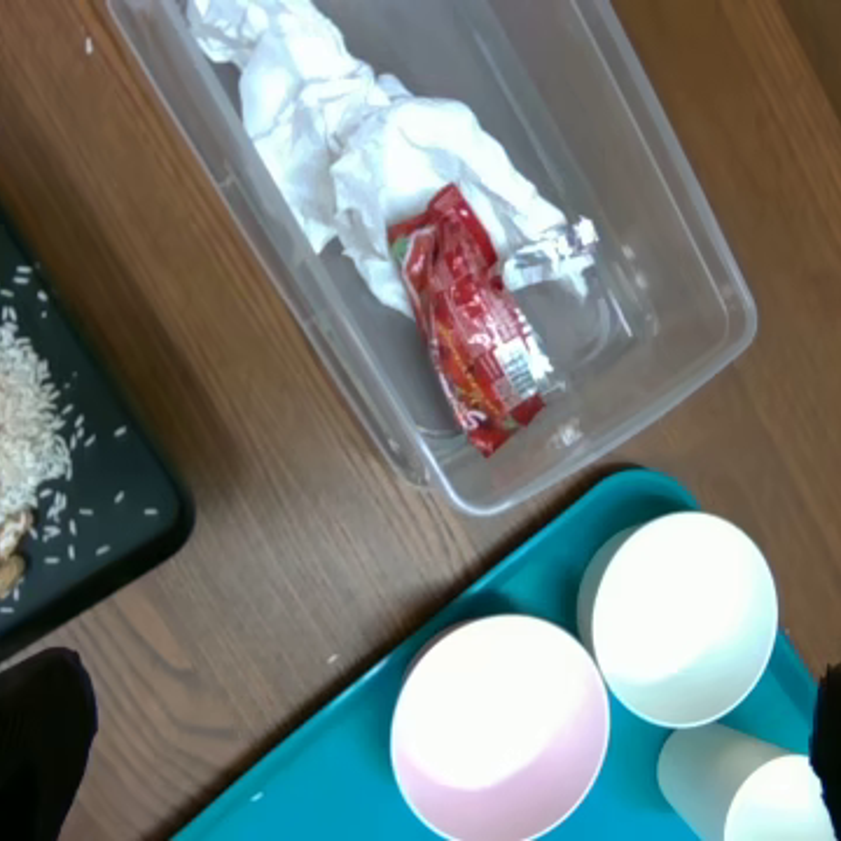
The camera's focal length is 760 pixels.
> The red wrapper — how wide is it in reality?
a: 1.1 centimeters
b: 5.2 centimeters
c: 0.5 centimeters
d: 2.4 centimeters
b
> What would the red wrapper measure tip to tip?
a: 4.6 centimeters
b: 12.5 centimeters
c: 2.8 centimeters
d: 7.6 centimeters
b
> How far from the camera would you say the red wrapper is?
a: 60.1 centimeters
b: 90.5 centimeters
c: 136.4 centimeters
d: 39.9 centimeters
d
> What's the camera's distance to the crumpled white napkins?
a: 117.8 centimeters
b: 209.2 centimeters
c: 37.3 centimeters
d: 66.3 centimeters
c
